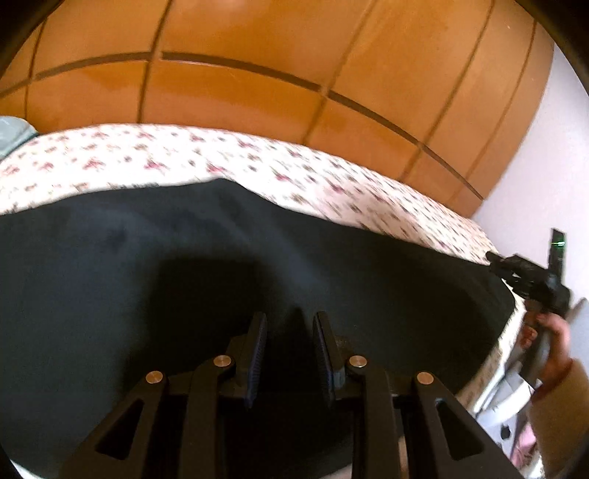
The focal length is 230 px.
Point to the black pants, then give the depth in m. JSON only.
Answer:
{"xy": [221, 280], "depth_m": 0.137}

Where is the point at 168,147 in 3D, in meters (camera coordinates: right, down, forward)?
(-0.192, -0.171, 0.292)

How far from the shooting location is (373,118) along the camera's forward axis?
0.480 metres

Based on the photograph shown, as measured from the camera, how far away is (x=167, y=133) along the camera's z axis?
1.066 ft

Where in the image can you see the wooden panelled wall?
(295, 55)

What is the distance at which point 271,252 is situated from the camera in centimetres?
16.5

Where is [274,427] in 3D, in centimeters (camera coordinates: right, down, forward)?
(-0.8, 8.4, 8.9)

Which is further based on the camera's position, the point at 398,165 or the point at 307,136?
the point at 398,165

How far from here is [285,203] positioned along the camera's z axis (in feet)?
0.933

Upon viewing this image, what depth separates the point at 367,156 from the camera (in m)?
0.566

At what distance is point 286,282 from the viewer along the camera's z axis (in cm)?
15.3

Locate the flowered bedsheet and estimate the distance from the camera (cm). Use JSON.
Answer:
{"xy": [258, 162], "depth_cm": 34.3}

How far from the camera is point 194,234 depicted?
151 mm

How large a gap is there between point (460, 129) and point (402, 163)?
29.9cm

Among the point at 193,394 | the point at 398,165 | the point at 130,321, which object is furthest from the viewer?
the point at 398,165

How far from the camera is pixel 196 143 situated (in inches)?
12.88

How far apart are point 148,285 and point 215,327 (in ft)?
0.159

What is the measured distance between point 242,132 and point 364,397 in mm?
514

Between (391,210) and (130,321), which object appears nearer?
(130,321)

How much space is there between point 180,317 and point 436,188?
0.932 metres
